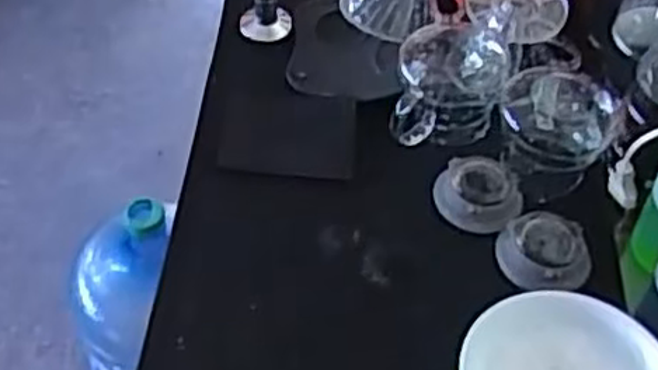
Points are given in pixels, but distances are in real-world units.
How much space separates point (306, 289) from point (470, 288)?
0.474ft

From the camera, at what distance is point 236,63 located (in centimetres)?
101.5

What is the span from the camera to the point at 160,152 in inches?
77.93

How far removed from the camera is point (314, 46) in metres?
1.015

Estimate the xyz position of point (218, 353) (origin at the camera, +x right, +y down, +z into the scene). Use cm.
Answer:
(-9.7, 14.5, 80.7)

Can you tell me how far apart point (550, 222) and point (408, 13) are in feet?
0.922

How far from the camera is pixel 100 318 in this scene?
135.1cm

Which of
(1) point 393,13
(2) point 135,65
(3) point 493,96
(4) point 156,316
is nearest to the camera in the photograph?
(4) point 156,316

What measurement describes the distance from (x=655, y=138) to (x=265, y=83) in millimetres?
394

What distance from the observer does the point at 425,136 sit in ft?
3.034

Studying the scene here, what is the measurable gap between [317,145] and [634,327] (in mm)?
334

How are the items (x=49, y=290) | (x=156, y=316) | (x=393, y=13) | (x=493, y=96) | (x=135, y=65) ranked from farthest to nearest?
(x=135, y=65) → (x=49, y=290) → (x=393, y=13) → (x=493, y=96) → (x=156, y=316)

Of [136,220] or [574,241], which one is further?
[136,220]

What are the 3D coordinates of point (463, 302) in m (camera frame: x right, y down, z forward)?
(0.115, 0.100, 0.831)

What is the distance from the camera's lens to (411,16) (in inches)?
39.16

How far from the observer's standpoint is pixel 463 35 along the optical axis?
94.9 centimetres

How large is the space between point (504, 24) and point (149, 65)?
1.357 meters

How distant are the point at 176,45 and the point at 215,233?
138.6cm

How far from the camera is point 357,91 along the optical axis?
965mm

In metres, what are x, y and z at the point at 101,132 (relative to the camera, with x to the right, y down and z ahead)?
(-0.516, -0.118, 2.051)

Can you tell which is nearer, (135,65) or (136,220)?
(136,220)

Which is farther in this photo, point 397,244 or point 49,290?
point 49,290

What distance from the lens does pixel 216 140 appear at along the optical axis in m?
0.957
